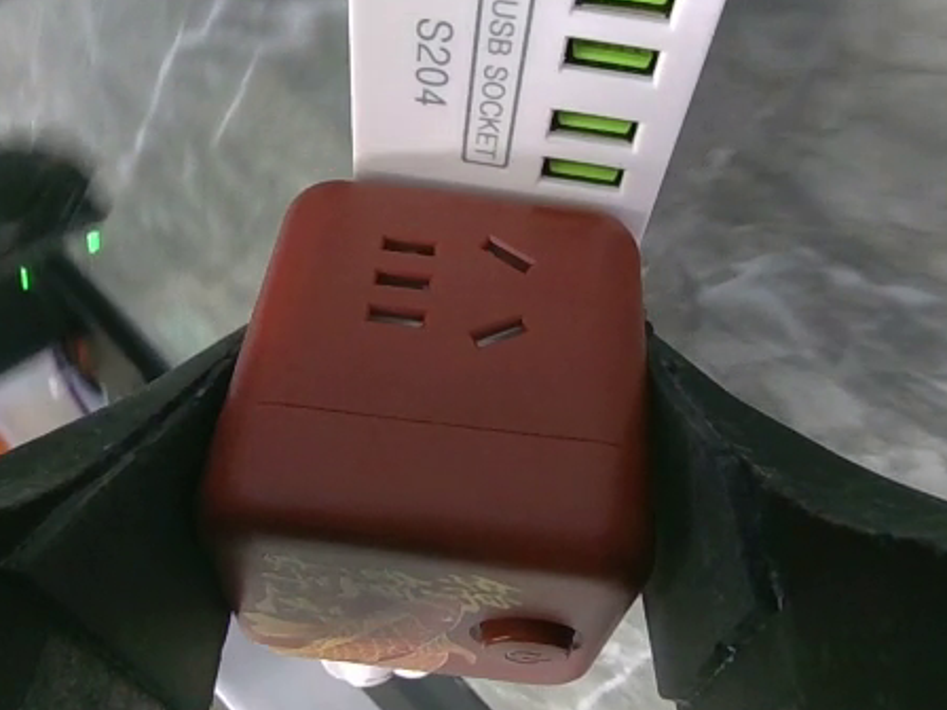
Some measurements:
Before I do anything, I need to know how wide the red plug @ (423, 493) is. Around 0.053 meters.
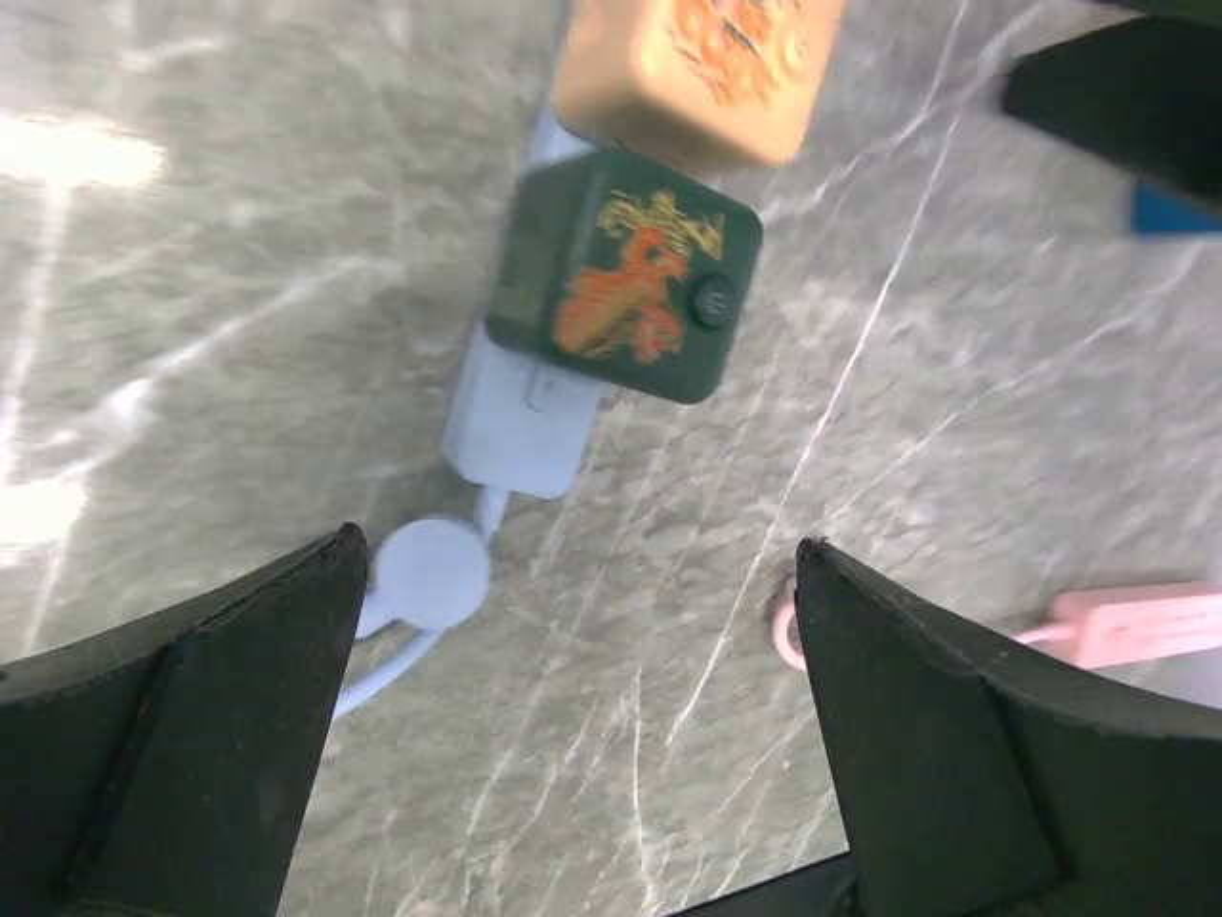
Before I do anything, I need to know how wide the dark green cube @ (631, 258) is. Around 0.069 meters.
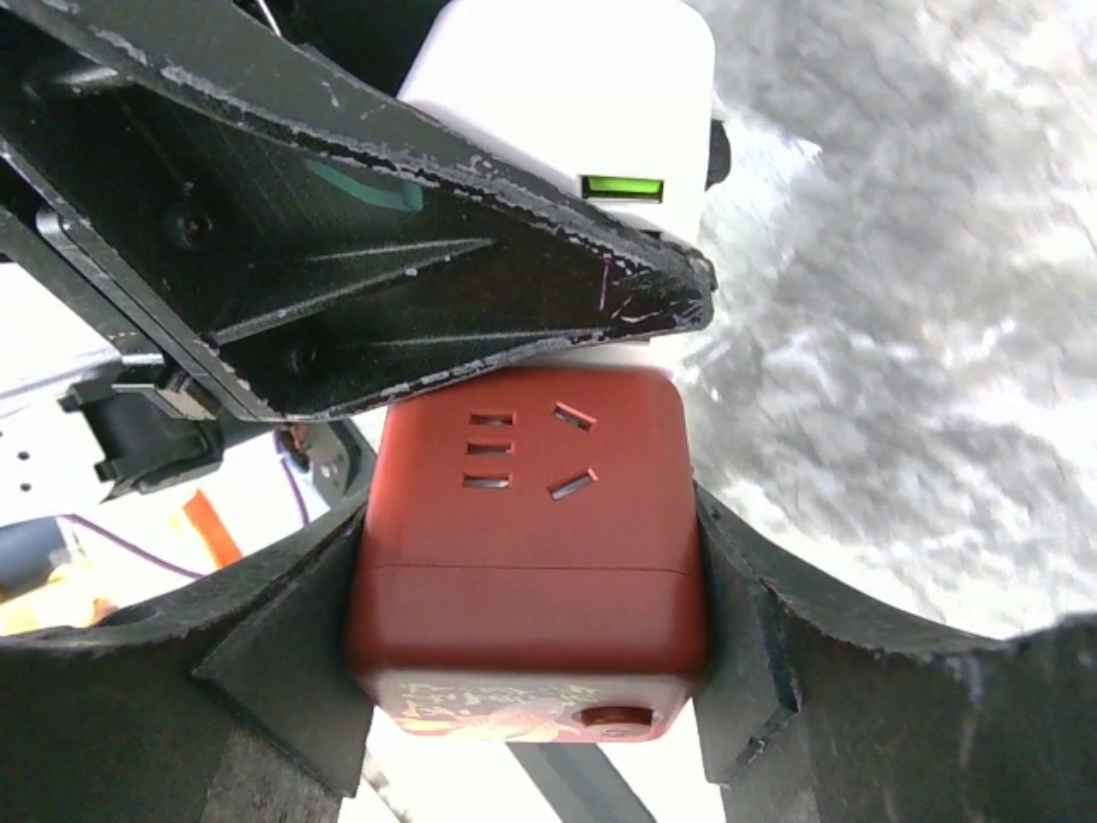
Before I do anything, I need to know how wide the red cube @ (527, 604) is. Around 0.053 meters.
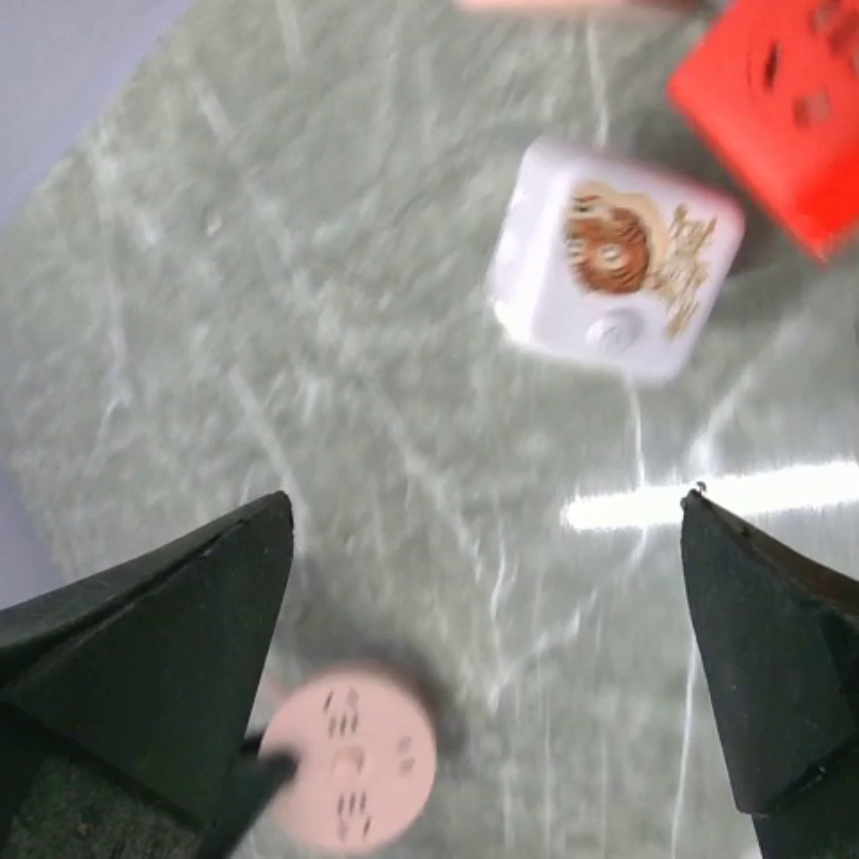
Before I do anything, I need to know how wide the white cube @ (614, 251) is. Around 0.063 meters.
